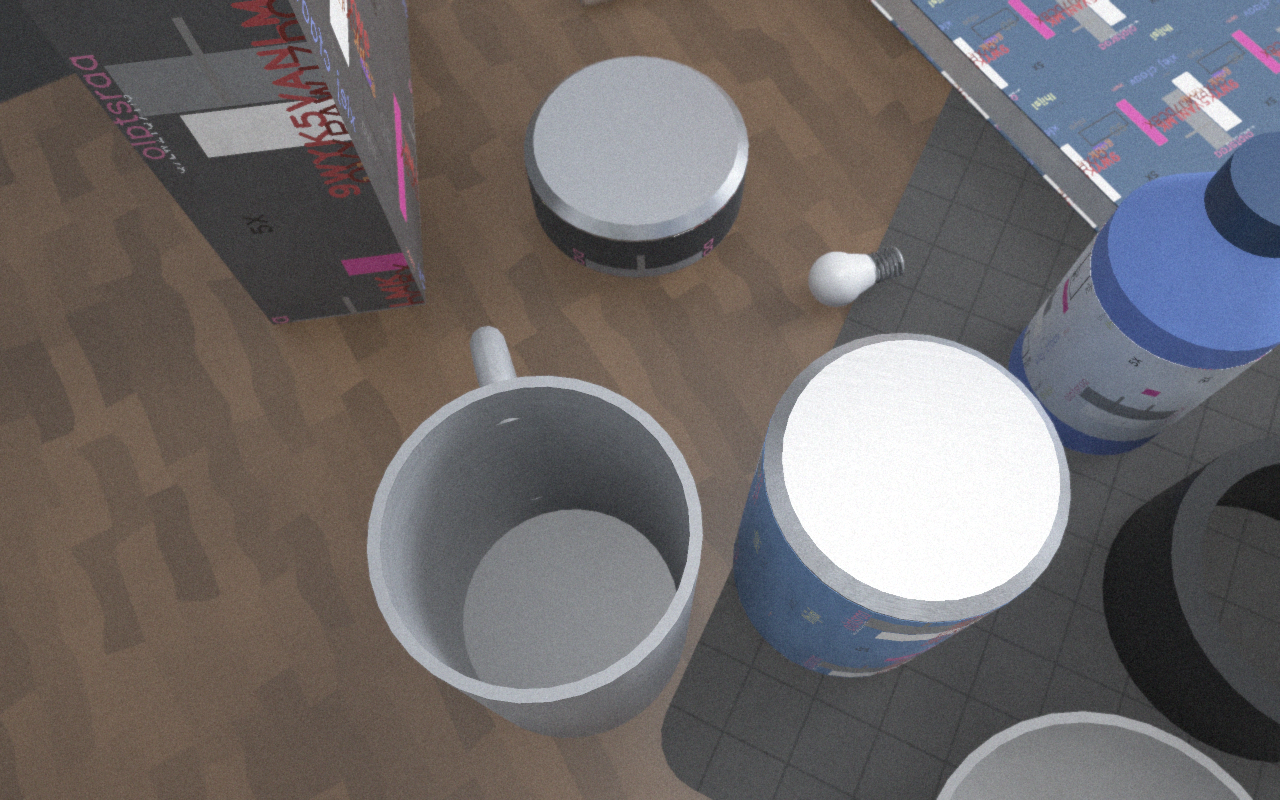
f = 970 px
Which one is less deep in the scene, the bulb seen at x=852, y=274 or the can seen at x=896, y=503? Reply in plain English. the can
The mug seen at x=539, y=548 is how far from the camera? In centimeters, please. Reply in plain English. 33.6 centimetres, roughly.
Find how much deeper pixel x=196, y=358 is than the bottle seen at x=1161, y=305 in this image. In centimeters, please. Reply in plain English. Roughly 10.0 centimetres farther from the camera.
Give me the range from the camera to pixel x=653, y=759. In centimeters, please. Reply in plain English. I'd estimate 31.3 centimetres.
